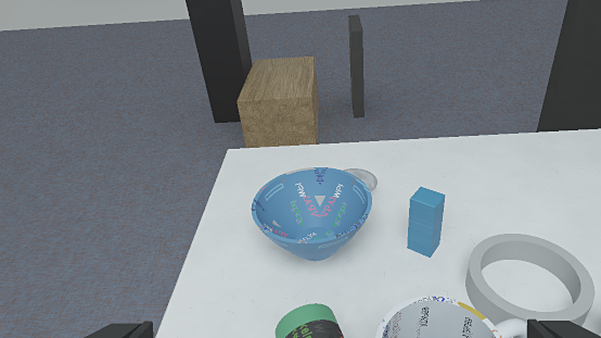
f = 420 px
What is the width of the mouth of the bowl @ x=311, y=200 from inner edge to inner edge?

0.104 metres

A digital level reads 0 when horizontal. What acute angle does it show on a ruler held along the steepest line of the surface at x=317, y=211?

55 degrees

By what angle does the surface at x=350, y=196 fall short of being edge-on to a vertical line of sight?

29 degrees

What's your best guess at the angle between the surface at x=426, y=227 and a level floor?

89 degrees

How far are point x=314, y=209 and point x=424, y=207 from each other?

0.120 metres

